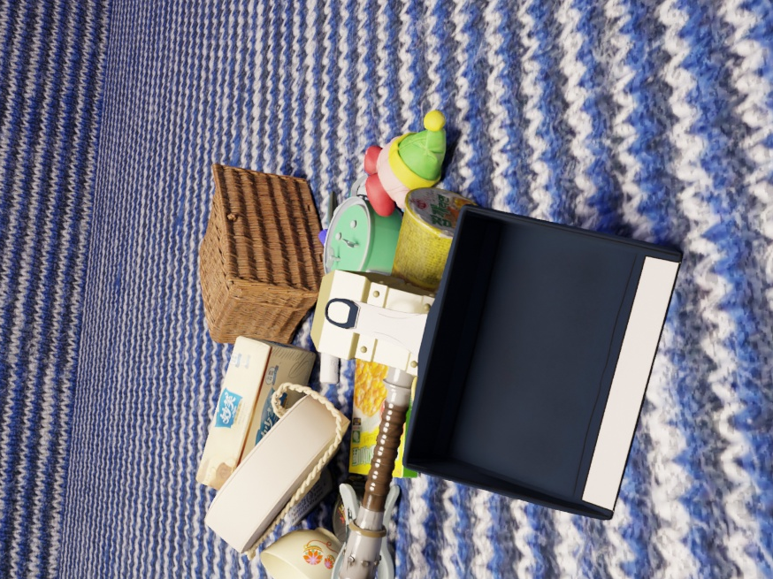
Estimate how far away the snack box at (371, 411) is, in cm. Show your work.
Edge pixels: (371, 362), (366, 475)
Real size: about 13.8 cm
Size in pixels = sqrt((371 - 366)^2 + (475 - 362)^2) = 113 px
Focal length: about 810 px
Depth = focal length * real size / size in pixels = 810 * 13.8 / 113 = 98.9 cm
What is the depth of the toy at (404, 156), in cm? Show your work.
Edge pixels: (365, 188), (446, 140)
Real size: about 11.2 cm
Size in pixels = sqrt((446 - 365)^2 + (188 - 140)^2) = 94 px
Depth = focal length * real size / size in pixels = 810 * 11.2 / 94 = 96.5 cm
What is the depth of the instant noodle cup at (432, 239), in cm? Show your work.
Edge pixels: (445, 189), (405, 281)
Real size: about 11.0 cm
Size in pixels = sqrt((445 - 405)^2 + (281 - 189)^2) = 100 px
Depth = focal length * real size / size in pixels = 810 * 11.0 / 100 = 89.1 cm
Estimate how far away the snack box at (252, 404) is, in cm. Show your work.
Edge pixels: (263, 340), (217, 489)
Real size: about 22.0 cm
Size in pixels = sqrt((263 - 217)^2 + (489 - 340)^2) = 156 px
Depth = focal length * real size / size in pixels = 810 * 22.0 / 156 = 114.2 cm
